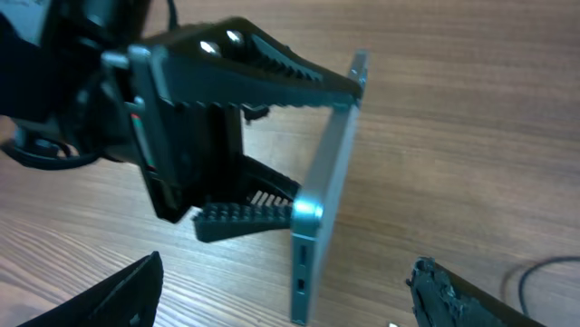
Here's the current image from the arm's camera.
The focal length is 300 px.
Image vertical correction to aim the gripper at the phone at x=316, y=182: up
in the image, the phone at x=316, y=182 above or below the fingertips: above
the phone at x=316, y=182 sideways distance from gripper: right: 0.9 centimetres
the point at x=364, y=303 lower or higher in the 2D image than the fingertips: lower
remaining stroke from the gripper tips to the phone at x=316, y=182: 1.0 centimetres
